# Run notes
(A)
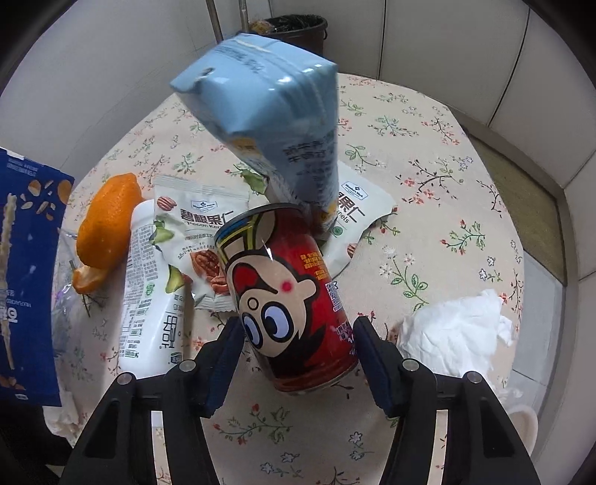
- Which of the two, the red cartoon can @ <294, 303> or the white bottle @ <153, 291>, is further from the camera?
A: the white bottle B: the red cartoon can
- A
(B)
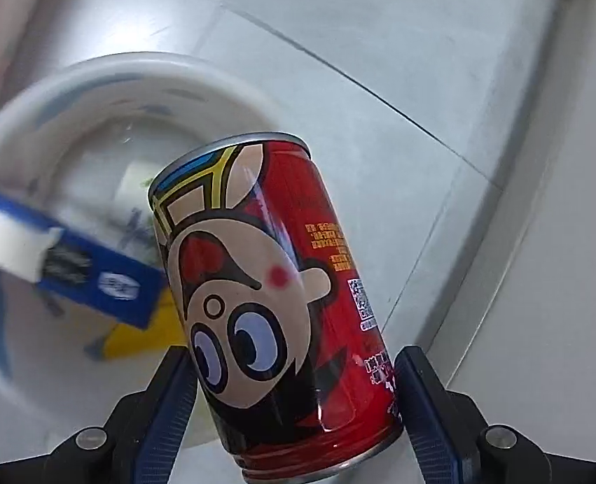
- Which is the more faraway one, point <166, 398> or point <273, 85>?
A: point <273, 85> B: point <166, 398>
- A
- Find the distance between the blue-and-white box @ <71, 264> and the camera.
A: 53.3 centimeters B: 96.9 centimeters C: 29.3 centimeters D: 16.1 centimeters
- D
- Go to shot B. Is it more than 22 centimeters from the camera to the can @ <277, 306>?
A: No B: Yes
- A
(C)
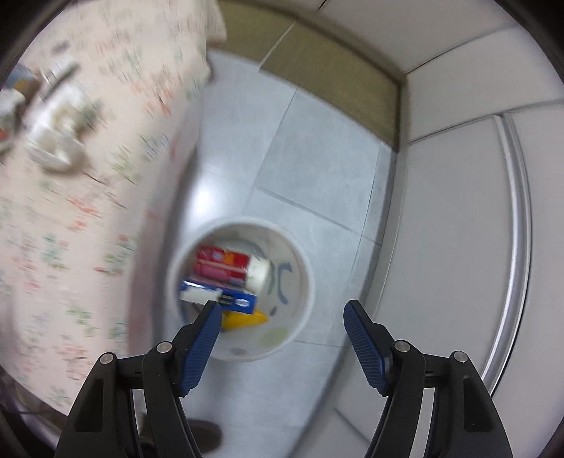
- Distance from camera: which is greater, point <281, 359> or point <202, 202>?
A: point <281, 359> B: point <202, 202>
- A
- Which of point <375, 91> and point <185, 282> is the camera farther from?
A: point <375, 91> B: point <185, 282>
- A
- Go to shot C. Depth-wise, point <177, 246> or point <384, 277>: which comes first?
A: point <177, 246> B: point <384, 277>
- A
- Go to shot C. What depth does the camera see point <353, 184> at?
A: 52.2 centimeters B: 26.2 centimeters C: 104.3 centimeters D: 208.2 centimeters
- A
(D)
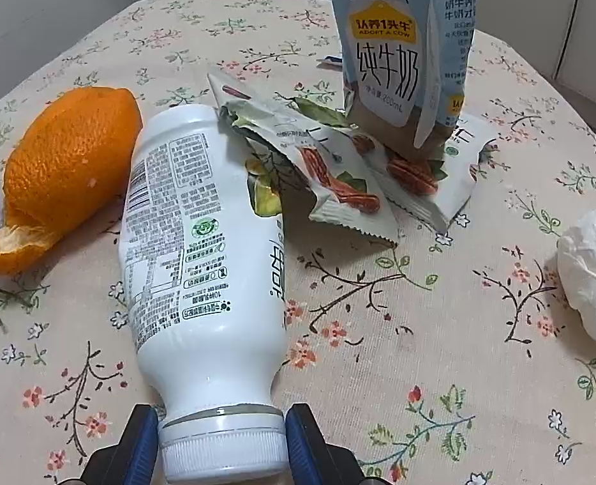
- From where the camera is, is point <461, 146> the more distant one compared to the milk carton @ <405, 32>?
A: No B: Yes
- B
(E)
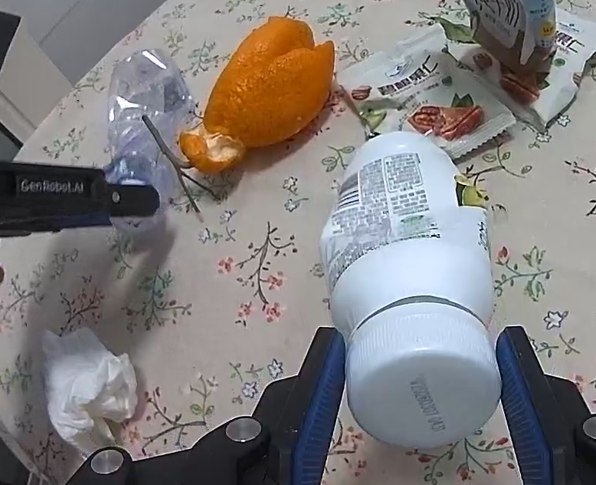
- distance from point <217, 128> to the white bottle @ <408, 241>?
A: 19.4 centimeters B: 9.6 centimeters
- A
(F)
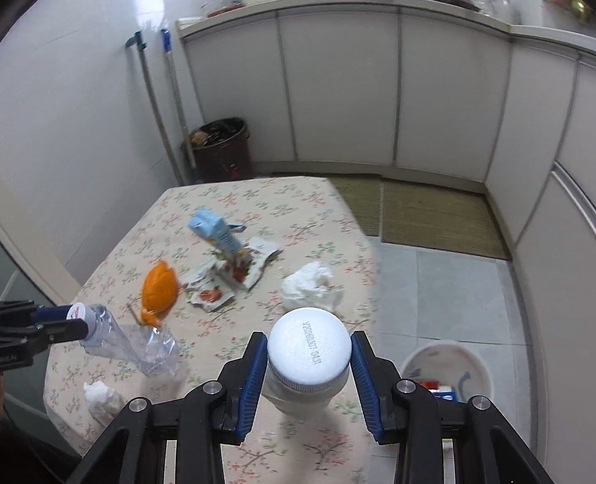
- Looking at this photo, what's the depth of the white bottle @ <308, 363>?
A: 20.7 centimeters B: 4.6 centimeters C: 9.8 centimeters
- C
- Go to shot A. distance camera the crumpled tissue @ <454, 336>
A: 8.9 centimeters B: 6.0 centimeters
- A
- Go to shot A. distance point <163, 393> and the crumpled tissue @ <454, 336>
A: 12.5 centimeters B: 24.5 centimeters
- A
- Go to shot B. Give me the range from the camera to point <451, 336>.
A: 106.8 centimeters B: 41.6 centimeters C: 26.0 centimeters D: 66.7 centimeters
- B
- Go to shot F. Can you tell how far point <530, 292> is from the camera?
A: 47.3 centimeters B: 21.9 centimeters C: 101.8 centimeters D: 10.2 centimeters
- A
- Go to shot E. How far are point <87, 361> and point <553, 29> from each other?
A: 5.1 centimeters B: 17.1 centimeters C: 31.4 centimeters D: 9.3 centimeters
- C
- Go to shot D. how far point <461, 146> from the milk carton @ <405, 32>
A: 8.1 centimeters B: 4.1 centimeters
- A
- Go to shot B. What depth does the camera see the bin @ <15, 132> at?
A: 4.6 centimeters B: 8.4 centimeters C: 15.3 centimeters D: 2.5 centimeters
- C
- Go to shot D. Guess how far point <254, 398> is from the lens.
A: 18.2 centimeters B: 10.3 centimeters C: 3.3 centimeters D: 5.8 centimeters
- B
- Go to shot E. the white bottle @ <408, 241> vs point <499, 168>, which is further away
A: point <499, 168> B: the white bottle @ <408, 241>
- A
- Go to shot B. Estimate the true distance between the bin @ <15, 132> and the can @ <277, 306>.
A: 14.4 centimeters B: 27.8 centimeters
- A
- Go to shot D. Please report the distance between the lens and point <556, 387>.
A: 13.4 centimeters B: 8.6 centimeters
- A
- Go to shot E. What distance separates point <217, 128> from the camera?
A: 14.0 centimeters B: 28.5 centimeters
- B
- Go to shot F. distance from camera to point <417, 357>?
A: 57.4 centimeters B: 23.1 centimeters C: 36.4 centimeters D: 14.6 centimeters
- C
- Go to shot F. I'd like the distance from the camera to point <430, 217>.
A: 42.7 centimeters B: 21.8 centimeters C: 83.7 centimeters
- C
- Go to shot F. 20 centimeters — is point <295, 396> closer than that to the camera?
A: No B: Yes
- B
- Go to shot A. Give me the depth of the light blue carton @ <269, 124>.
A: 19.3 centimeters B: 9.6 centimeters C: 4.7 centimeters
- C
